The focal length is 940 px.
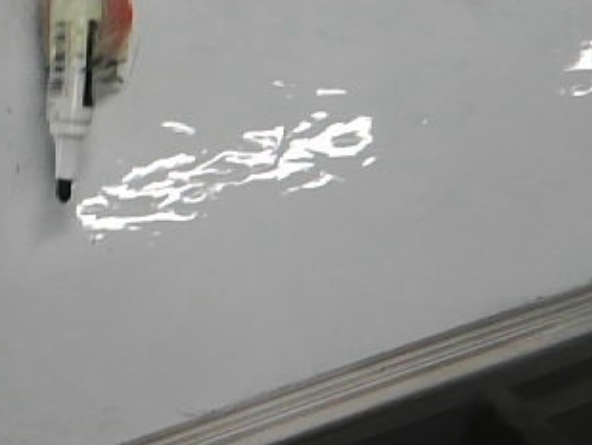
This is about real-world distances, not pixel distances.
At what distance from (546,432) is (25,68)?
0.240 meters

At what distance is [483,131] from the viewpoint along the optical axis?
13.69 inches

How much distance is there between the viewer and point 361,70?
0.333 m

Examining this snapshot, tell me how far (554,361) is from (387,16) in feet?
0.468

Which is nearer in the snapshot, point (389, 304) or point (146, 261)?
point (146, 261)

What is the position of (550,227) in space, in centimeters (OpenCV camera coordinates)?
(9.3, 0.1, 35.8)

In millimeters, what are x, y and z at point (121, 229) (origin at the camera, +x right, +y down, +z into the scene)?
(-59, 2, 315)

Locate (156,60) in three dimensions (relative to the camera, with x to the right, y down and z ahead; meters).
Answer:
(-0.047, -0.055, 0.314)

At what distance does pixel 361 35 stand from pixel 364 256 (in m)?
0.078

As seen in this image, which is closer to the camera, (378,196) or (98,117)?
(98,117)

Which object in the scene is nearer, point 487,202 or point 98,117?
point 98,117

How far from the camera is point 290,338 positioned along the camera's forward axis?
0.334 m

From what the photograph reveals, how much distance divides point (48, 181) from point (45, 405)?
0.075 metres

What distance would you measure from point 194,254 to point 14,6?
10.2 cm

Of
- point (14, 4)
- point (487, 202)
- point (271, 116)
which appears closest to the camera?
point (14, 4)

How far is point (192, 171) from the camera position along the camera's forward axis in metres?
0.319

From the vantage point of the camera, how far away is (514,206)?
353 mm

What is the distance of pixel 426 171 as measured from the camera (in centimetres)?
34.3

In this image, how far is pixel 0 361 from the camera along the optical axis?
0.308 m

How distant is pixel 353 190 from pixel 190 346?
0.258 feet

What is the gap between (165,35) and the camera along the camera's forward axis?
1.030 feet

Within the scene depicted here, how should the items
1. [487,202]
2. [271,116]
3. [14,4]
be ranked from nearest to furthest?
[14,4]
[271,116]
[487,202]

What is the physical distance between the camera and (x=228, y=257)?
325 mm
